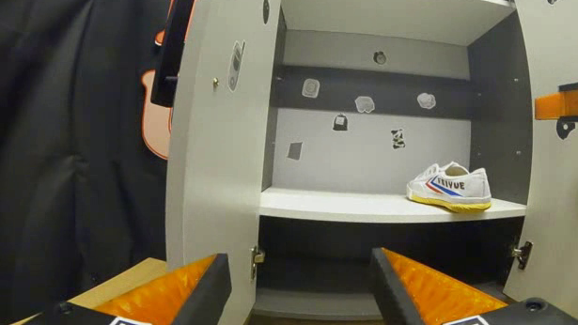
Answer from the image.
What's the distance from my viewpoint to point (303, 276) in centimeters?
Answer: 58.2
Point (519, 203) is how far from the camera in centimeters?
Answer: 44.4
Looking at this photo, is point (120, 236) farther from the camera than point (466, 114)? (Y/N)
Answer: Y
